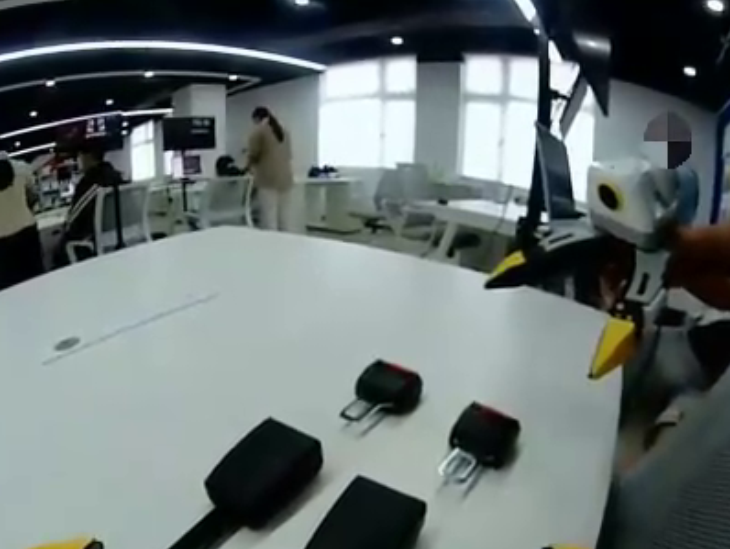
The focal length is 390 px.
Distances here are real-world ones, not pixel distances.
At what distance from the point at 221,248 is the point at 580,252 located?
769mm

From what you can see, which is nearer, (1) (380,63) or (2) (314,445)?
(2) (314,445)

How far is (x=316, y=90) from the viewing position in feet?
16.65

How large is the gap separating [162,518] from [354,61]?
17.561 ft

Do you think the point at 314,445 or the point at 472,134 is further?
the point at 472,134

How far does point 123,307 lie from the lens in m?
0.53

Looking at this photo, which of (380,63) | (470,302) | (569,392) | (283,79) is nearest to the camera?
(569,392)

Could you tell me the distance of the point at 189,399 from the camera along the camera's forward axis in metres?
0.32

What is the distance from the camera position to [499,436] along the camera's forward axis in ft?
0.87

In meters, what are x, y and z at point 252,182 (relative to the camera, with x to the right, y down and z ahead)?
(-0.993, -0.867, 3.384)

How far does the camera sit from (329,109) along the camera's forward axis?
499.0 centimetres

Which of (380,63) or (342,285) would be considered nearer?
(342,285)

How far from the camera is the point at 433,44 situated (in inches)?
157.28

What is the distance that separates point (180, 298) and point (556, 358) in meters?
0.55

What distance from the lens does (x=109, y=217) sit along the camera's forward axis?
6.484ft

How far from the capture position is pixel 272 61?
16.294 ft

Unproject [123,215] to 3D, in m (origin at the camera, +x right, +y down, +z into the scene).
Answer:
(-1.470, -0.440, 2.080)

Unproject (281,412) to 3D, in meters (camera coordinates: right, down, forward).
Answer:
(-0.072, 0.119, 0.317)

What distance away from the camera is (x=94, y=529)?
169 millimetres

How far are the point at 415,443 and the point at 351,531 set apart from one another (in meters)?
0.12

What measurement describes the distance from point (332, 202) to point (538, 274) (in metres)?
4.05

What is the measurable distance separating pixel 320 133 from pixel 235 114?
1.89 m

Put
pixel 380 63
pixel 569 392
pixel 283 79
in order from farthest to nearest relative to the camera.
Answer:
pixel 283 79 → pixel 380 63 → pixel 569 392
